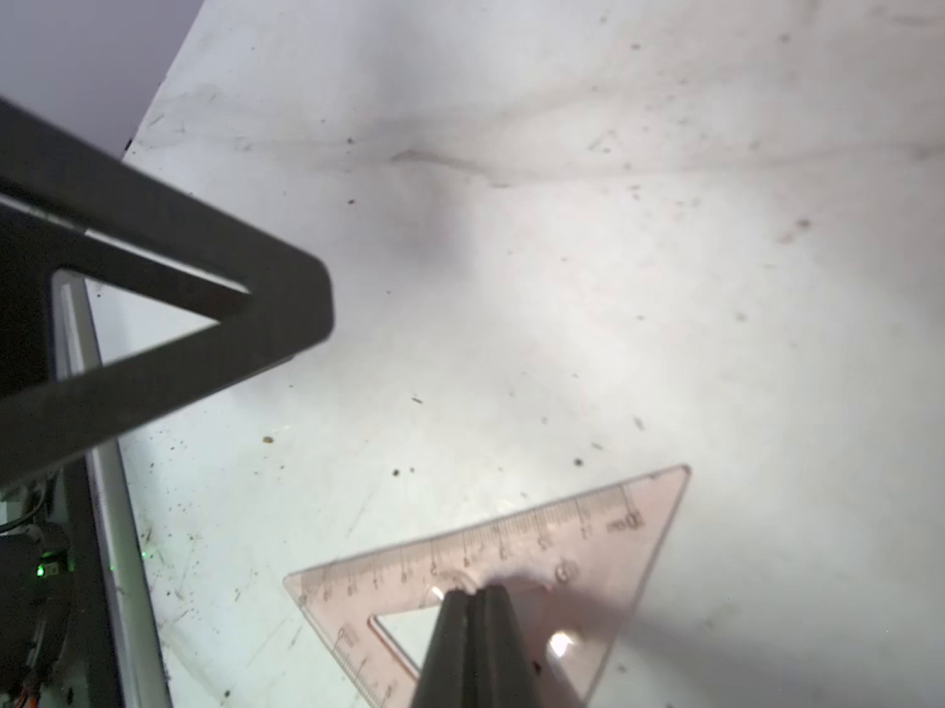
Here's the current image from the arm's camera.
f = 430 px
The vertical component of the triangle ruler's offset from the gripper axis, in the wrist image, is 0.5 inches up.
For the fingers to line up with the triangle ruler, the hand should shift 0.9 inches to the right.
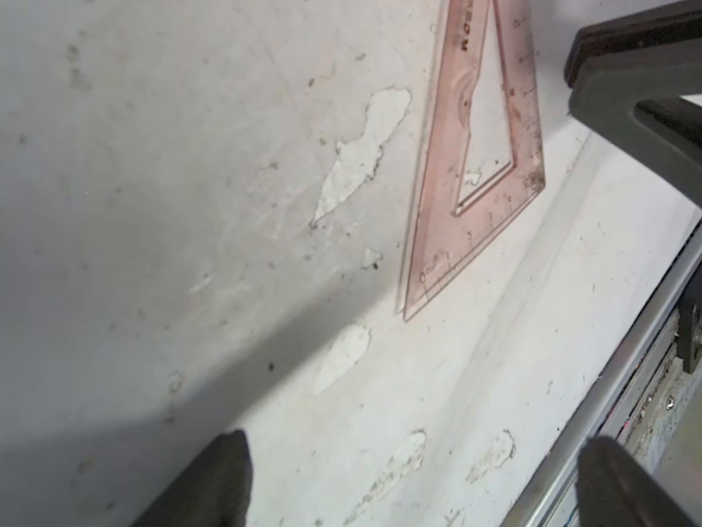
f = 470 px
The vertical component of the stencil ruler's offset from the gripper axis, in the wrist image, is 1.2 inches up.
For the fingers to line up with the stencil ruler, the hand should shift 0.7 inches to the right.
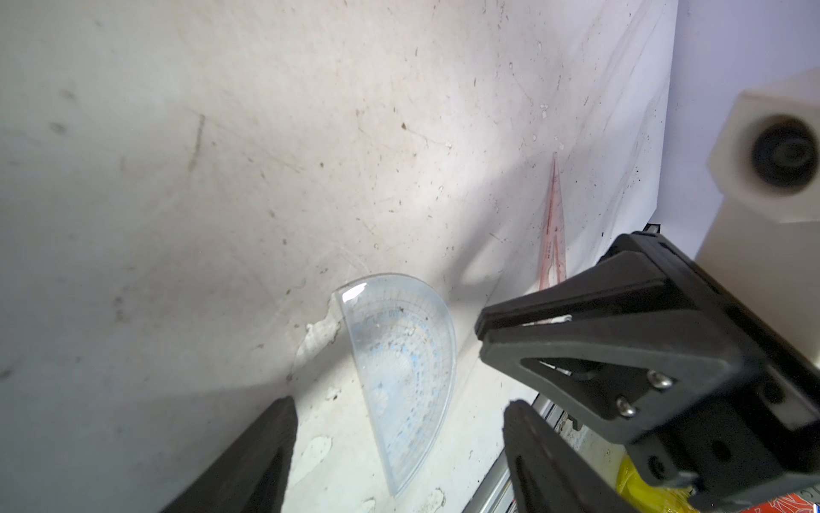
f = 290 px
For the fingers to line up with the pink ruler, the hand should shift 4.6 inches to the right.
